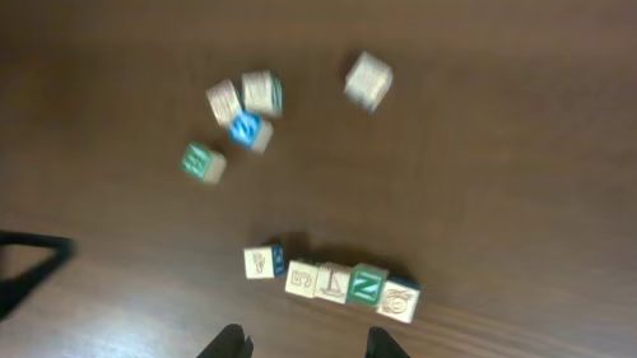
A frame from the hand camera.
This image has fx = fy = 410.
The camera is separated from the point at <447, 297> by 39 cm.
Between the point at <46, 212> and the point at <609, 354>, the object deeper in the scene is the point at <46, 212>.
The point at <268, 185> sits 45 cm from the camera.
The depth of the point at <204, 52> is 49 cm.
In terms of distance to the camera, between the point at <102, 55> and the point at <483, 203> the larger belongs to the point at <102, 55>.
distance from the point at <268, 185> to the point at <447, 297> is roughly 22 cm
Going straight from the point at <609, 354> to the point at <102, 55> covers 64 cm.
